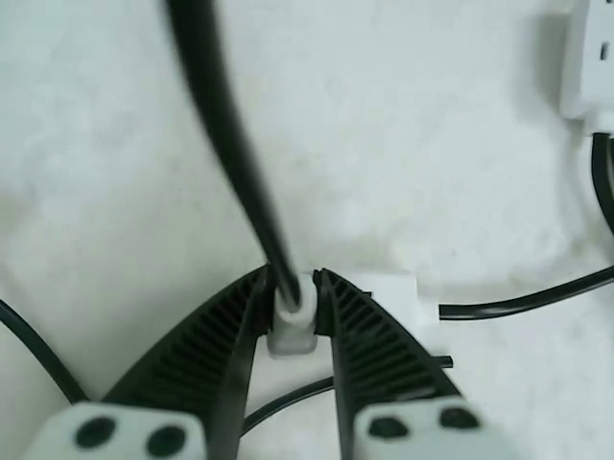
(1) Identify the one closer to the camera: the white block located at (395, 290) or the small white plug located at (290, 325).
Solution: The small white plug is closer to the camera.
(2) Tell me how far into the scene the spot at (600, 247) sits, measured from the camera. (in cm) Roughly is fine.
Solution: It's 15 cm away.
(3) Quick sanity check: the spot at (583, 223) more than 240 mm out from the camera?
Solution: no
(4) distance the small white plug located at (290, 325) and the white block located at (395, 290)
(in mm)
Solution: Approximately 41 mm.
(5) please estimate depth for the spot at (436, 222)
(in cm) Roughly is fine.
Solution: The depth is 15 cm.
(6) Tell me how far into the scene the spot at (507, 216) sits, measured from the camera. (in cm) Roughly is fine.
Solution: 15 cm or so.
